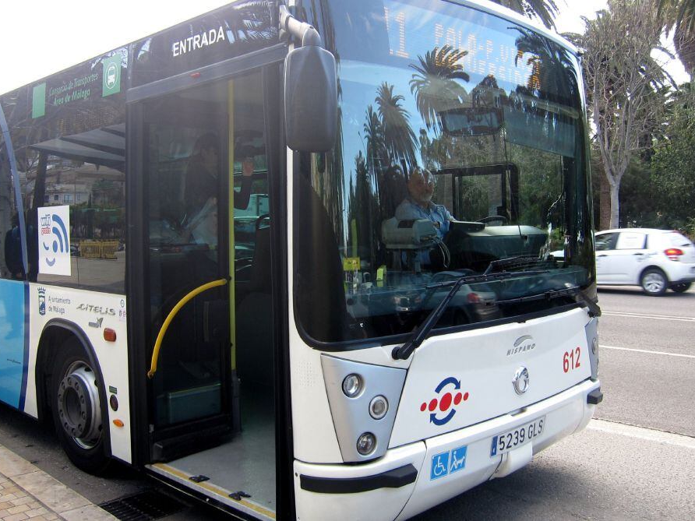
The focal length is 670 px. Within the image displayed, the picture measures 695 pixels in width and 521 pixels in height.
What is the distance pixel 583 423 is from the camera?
13.8 feet

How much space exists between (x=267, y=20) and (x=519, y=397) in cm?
233

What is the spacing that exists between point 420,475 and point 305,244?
3.88 ft

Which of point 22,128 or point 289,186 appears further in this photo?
point 22,128

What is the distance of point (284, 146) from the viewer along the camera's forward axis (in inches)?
122

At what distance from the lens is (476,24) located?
3650mm

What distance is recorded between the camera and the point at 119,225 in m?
4.15

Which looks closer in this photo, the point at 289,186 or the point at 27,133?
the point at 289,186

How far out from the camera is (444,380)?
3.23 meters

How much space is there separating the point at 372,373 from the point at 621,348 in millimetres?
7203

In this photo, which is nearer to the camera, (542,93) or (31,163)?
(542,93)

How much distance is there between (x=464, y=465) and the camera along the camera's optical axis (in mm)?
3299

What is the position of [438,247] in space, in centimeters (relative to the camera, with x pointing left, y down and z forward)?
(-45, -7, 335)

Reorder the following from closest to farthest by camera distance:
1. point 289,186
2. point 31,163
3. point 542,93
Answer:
point 289,186
point 542,93
point 31,163

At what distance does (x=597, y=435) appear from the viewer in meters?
5.45

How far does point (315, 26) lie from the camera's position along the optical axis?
9.76 ft

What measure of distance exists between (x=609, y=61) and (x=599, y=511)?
2263cm

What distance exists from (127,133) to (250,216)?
1338mm

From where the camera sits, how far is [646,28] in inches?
901

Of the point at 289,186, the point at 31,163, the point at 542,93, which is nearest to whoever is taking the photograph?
the point at 289,186

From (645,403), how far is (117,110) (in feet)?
17.5

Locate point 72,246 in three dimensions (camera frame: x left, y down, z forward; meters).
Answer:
(1.86, -0.09, 4.59)

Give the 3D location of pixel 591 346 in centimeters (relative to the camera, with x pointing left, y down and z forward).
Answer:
(-156, 55, 428)
